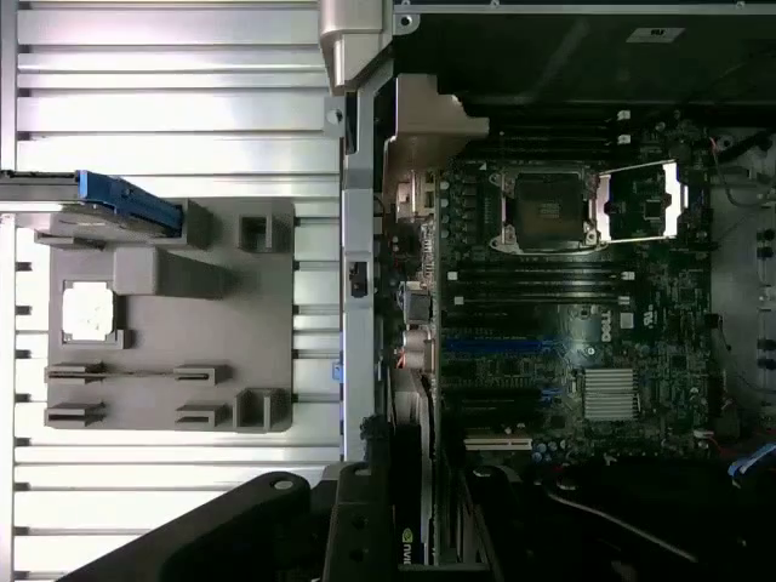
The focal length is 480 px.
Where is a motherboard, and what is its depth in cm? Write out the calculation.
Pixel: (575, 257)
Edges: (571, 155), (578, 457)
Size in pixels = √((578 − 571)² + (457 − 155)²) = 302 px
Physical size ≈ 26.2 cm
Depth = focal length × physical size / size in pixels = 480 × 26.2 / 302 = 41.6 cm
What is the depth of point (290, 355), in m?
0.426
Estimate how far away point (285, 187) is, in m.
0.434
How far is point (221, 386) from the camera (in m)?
0.425
